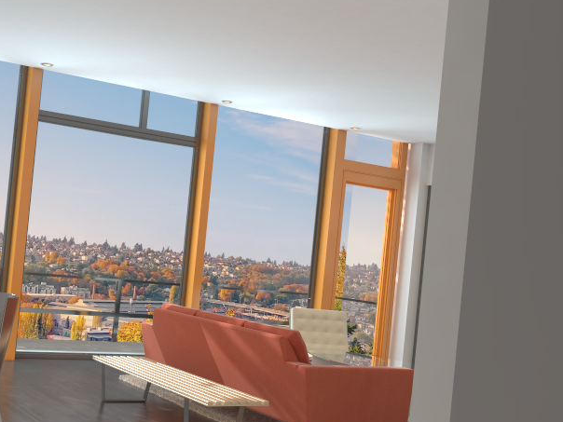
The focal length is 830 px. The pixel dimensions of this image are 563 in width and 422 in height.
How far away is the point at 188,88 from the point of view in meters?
9.22

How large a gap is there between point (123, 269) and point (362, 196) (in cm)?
364

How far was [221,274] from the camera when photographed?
33.8ft

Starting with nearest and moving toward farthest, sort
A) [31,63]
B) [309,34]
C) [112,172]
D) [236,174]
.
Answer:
[309,34] < [31,63] < [112,172] < [236,174]

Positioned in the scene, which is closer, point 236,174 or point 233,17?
point 233,17

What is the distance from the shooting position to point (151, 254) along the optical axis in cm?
973

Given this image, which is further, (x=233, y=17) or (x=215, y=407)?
(x=215, y=407)

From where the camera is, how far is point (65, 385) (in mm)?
7425

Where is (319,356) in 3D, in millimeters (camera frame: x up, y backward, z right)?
(-1391, -7910, 359)

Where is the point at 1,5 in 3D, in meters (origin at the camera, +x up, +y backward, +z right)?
(1.64, -6.48, -2.22)

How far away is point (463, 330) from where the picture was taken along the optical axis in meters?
3.36

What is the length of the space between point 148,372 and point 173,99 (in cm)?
437

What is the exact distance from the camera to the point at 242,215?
34.4ft

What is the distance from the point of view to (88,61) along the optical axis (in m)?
8.26

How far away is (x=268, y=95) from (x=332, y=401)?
4400mm

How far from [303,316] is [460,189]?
602 centimetres

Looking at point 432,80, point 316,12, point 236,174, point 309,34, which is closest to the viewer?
point 316,12

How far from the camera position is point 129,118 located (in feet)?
31.4

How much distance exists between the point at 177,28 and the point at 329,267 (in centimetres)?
502

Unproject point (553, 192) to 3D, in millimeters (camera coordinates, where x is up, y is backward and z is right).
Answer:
(76, -3661, 1155)

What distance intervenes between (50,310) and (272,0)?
15.6ft

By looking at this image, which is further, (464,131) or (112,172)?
(112,172)

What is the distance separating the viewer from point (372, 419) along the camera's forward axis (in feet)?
19.5
